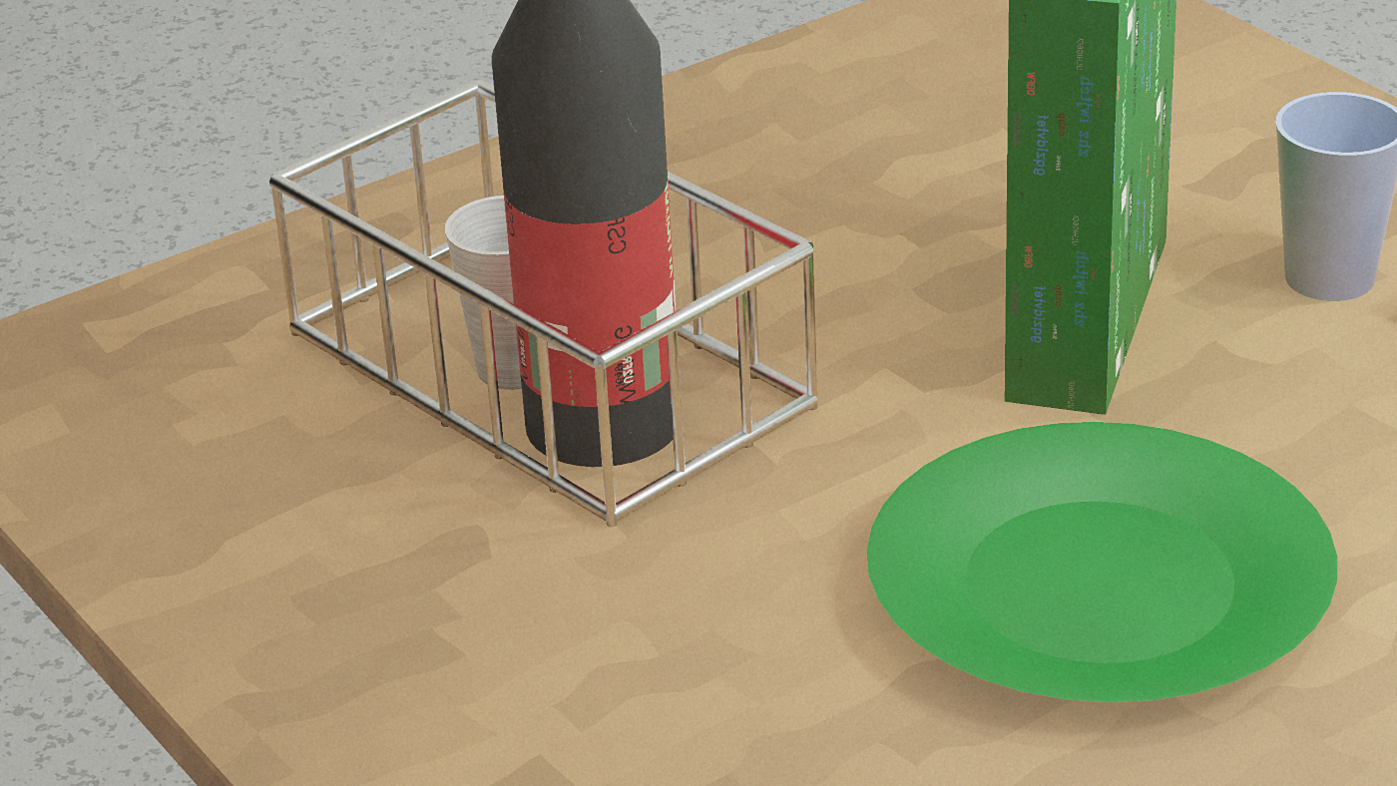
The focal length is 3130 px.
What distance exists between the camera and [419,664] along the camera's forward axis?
1.58 meters

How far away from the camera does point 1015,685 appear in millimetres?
1513

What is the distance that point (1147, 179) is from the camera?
1.77m

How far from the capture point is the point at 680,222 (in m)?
1.93

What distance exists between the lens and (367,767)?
151.6 centimetres

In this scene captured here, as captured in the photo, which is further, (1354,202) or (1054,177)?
(1354,202)

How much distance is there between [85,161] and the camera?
140.83 inches

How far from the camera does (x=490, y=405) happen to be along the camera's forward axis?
1711 millimetres

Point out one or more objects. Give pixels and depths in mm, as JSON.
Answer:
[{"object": "plate", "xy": [1102, 562], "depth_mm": 1620}]

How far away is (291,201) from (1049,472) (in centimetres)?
192.8

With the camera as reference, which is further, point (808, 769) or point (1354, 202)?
point (1354, 202)

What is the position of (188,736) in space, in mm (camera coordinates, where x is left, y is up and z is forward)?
(252, -170, 1542)

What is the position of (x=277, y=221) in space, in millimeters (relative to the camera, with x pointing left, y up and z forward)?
(242, 99, 1802)

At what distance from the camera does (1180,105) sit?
6.659ft

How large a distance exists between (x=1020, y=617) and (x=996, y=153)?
48.5 centimetres

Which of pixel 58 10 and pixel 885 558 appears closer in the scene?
pixel 885 558

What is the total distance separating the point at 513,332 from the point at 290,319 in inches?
6.19

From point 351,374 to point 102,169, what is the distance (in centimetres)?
183.2
